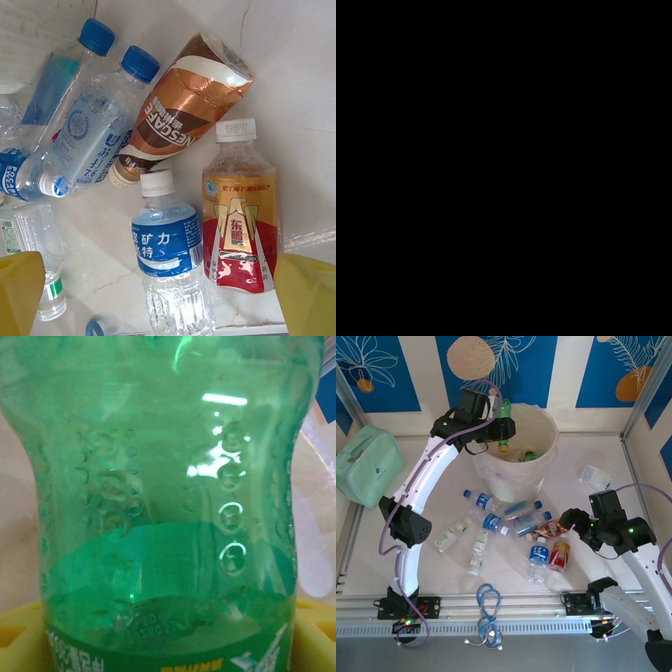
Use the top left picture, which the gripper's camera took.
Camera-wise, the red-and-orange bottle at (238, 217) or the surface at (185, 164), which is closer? the red-and-orange bottle at (238, 217)
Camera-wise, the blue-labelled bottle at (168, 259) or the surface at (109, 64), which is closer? the blue-labelled bottle at (168, 259)
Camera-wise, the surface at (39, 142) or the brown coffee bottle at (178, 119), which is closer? the brown coffee bottle at (178, 119)
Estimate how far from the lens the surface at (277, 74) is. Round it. around 23 cm
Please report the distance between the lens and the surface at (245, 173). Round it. around 20 cm
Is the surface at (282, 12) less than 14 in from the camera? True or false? true
